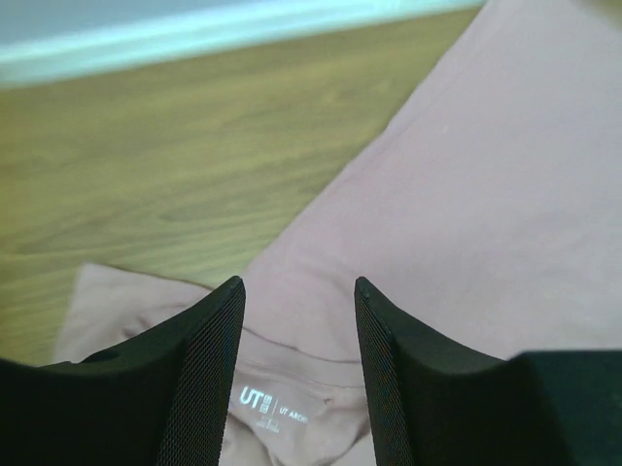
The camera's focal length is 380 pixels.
Taking depth into account, what's the distance between the spot at (553, 167) and the spot at (158, 240)?
a. 23.1 cm
b. 32.7 cm
b. 32.7 cm
For this image, determine the depth of the spot at (557, 165).
a. 30.9 cm
b. 15.1 cm
a. 30.9 cm
Would you say the spot at (162, 275) lies more than 70 cm from where the camera is?
a. Yes
b. No
b. No
How far from the camera would you say the spot at (566, 202) is?
a. 50.4 cm
b. 30.5 cm
c. 83.4 cm
b. 30.5 cm
